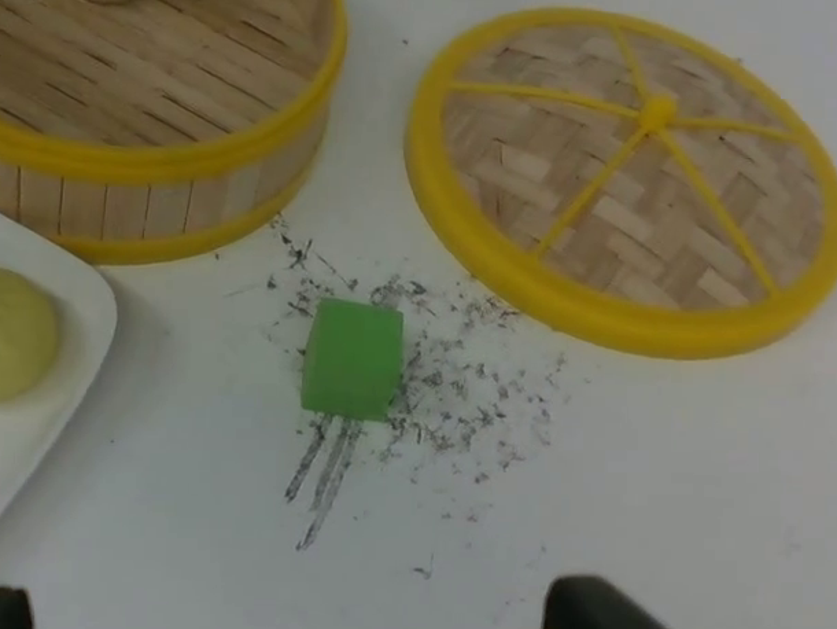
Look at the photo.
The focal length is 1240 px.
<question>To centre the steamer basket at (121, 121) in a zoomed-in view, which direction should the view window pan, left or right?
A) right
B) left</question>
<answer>B)</answer>
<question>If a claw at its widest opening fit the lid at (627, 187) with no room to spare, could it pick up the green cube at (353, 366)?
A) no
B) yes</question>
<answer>B)</answer>
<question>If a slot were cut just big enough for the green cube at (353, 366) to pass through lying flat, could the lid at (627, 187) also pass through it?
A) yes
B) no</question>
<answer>B)</answer>
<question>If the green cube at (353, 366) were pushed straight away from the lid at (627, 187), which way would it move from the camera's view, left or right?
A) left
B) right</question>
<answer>A)</answer>
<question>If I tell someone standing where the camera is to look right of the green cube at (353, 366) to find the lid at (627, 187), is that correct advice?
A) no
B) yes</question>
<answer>B)</answer>
